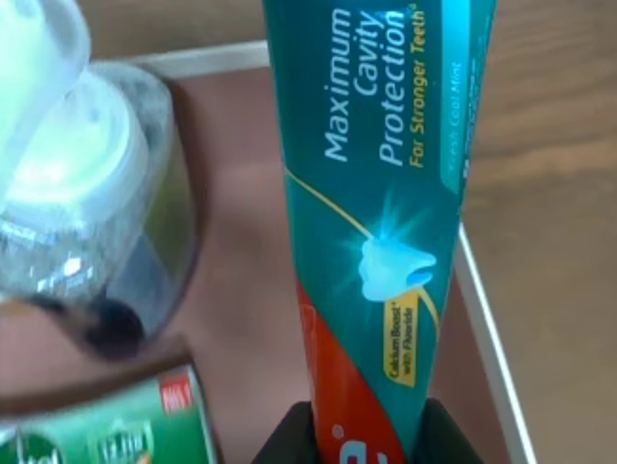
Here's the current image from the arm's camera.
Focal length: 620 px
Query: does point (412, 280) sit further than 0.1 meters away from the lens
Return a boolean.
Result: False
